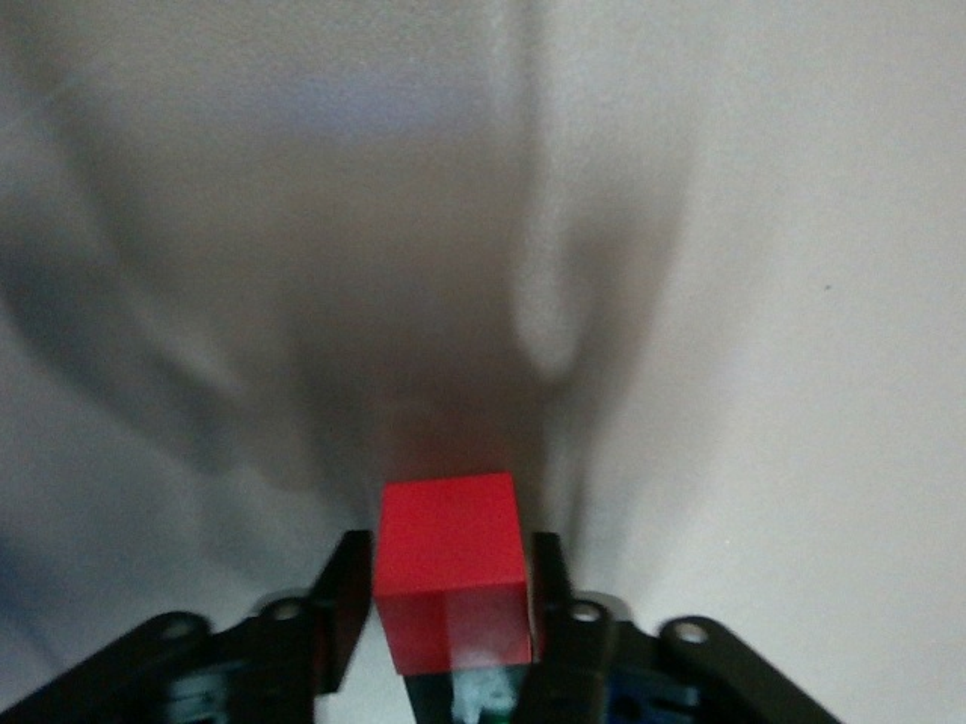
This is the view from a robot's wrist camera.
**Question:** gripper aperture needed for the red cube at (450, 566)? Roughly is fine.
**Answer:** ~3 centimeters

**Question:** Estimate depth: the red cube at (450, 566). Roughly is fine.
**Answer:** ~13 centimeters

